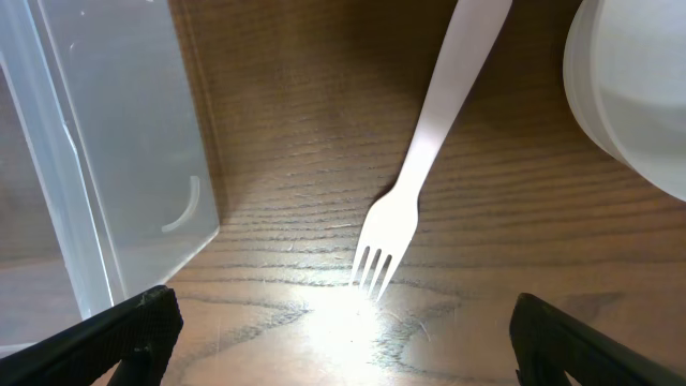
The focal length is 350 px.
point (242, 153)/point (494, 45) farther from lens = Point (242, 153).
point (197, 127)/point (535, 316) farther from lens = Point (197, 127).
point (197, 343)/point (651, 312) farther from lens = Point (197, 343).
point (472, 294) distance from viewpoint = 183 millimeters.
